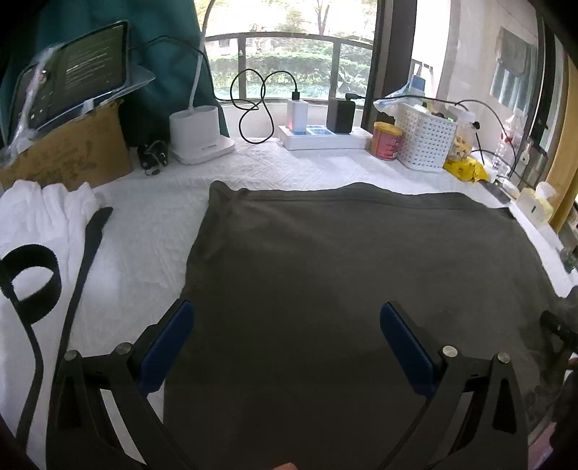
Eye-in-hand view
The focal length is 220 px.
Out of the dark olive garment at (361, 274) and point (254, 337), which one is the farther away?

the dark olive garment at (361, 274)

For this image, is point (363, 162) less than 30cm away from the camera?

no

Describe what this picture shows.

A dark cloth is spread over a white-covered table between two black gripper arms with blue pads, with a cardboard box, a white basket, cables and other items around the back edge near some windows.

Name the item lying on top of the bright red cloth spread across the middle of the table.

The cloth is dark, not red, and nothing is lying on top of it.

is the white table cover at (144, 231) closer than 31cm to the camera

yes

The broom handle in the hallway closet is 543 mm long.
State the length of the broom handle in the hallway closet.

543 mm

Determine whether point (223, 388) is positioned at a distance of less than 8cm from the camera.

no

